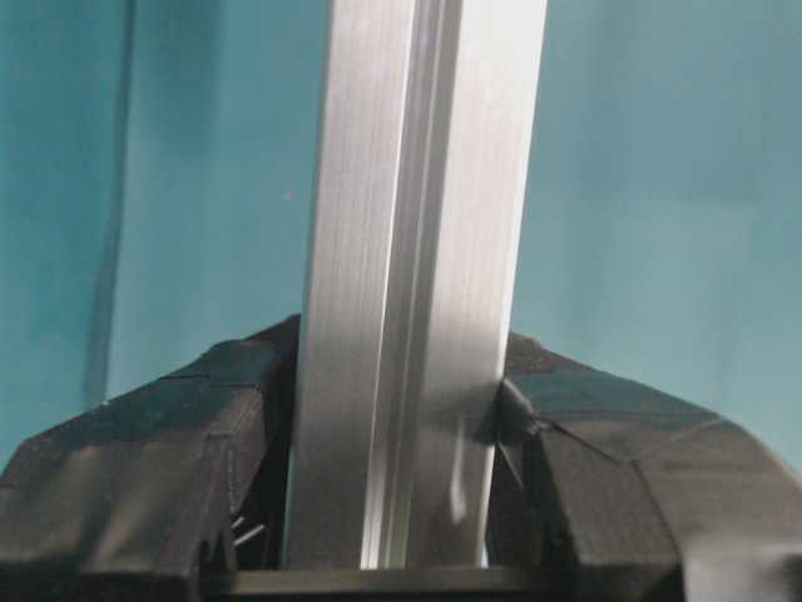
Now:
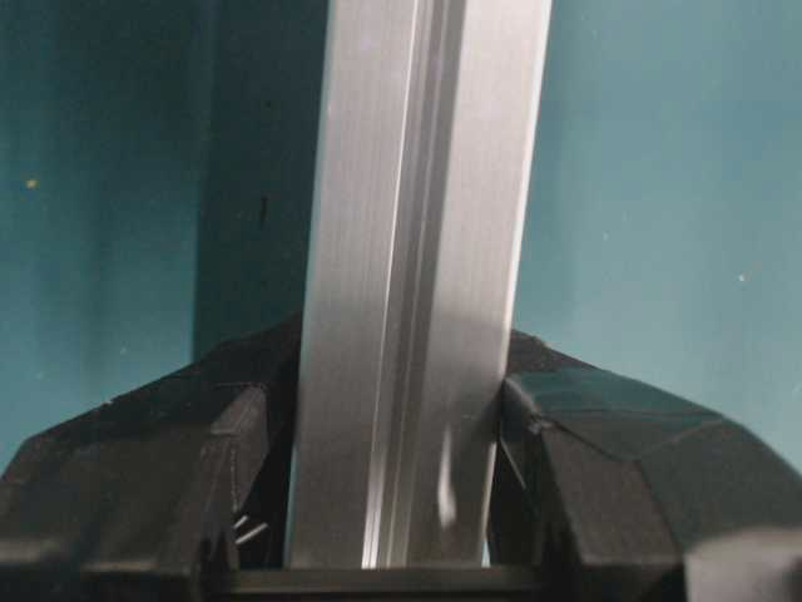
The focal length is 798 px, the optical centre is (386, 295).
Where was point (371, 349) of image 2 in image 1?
moved
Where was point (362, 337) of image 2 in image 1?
moved
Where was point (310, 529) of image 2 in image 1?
moved
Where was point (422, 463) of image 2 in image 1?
moved
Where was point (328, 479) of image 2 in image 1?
moved
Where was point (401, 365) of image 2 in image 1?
moved
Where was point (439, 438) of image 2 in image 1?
moved
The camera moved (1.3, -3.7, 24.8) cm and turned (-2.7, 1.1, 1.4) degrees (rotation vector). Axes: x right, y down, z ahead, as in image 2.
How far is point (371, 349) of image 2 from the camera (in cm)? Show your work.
Same point in image 1: it moved, so can't triangulate
Depth ≈ 11.3 cm
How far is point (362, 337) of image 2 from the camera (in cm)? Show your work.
Same point in image 1: it moved, so can't triangulate
Depth ≈ 11.3 cm
